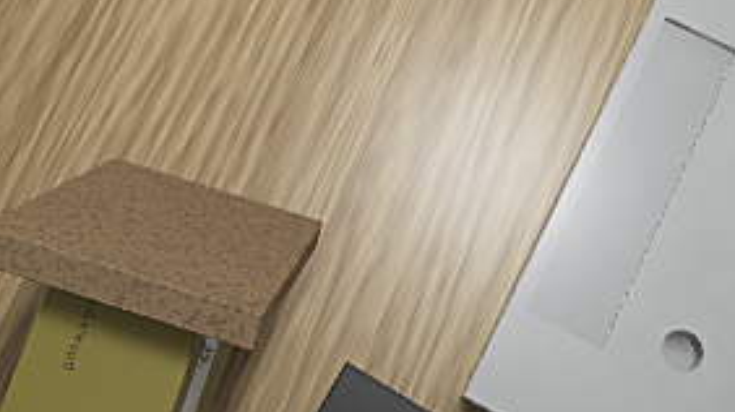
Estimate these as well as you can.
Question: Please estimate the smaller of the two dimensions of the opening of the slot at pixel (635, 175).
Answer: 0.03 meters

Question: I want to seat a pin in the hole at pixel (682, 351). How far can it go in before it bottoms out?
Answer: 0.01 meters

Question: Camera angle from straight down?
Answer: 13°

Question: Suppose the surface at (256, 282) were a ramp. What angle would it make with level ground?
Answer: 64°

